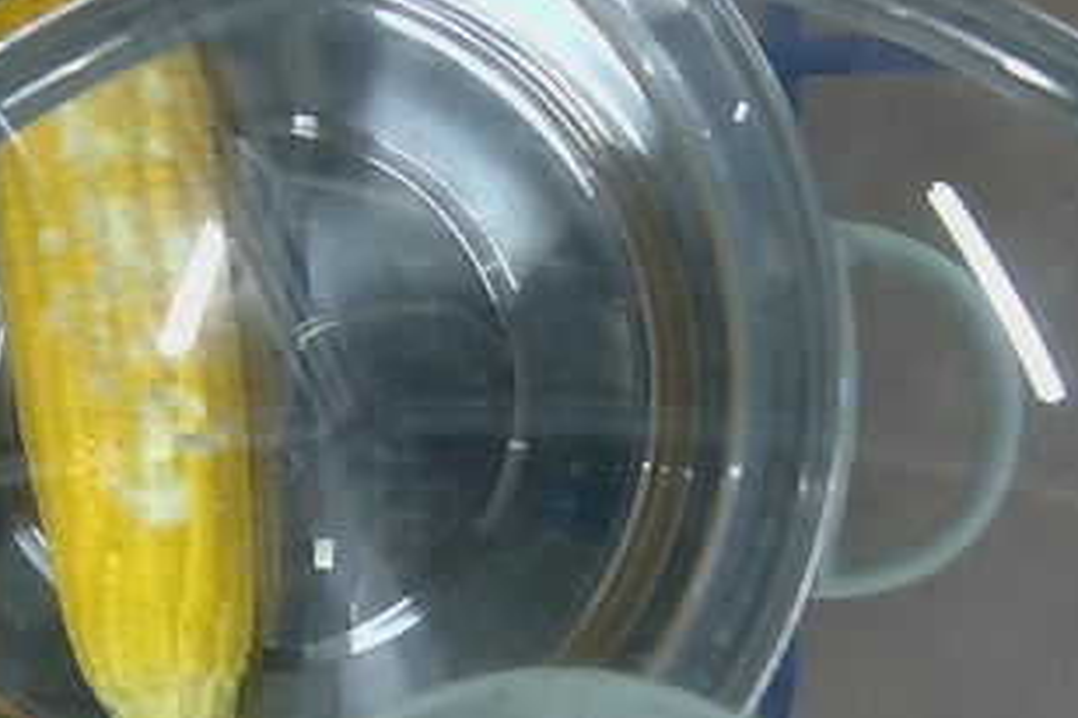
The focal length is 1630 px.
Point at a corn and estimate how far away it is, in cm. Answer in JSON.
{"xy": [99, 190], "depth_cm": 32.4}
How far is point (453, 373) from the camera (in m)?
0.343
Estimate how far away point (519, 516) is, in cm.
33.9
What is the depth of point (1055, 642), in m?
0.422
